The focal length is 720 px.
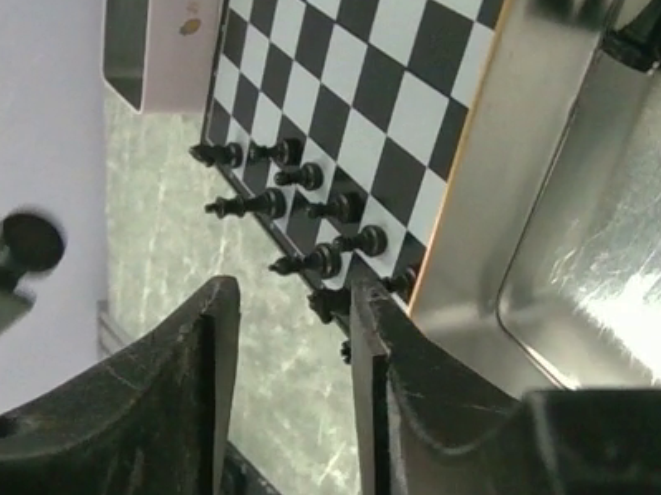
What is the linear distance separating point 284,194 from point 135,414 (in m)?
0.342

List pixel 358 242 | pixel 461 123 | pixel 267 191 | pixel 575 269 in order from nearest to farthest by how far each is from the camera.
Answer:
pixel 575 269 < pixel 461 123 < pixel 358 242 < pixel 267 191

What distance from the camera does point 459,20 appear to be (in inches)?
11.15

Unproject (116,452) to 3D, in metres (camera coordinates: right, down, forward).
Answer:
(-0.022, 0.021, 0.074)

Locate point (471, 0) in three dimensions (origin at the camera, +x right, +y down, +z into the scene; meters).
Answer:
(0.055, -0.097, 0.277)

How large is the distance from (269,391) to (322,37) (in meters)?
0.247

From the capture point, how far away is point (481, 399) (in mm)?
84

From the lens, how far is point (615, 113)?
244 mm

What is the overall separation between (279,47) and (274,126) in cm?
4.6

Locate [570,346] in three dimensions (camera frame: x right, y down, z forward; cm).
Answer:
(9.0, 3.7, 27.2)

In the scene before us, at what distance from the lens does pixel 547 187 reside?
10.63 inches

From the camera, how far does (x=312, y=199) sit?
0.394 m

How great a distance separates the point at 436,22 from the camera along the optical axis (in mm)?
294

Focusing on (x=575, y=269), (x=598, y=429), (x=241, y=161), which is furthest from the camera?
(x=241, y=161)

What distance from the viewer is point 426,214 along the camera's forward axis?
31.3 centimetres

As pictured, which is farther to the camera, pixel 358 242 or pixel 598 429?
pixel 358 242

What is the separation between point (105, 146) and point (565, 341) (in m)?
0.662

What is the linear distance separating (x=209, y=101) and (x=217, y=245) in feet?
0.371

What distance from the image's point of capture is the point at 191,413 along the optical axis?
0.112 meters

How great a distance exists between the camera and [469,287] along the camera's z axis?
0.938ft

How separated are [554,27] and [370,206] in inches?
5.43

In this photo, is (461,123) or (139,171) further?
(139,171)
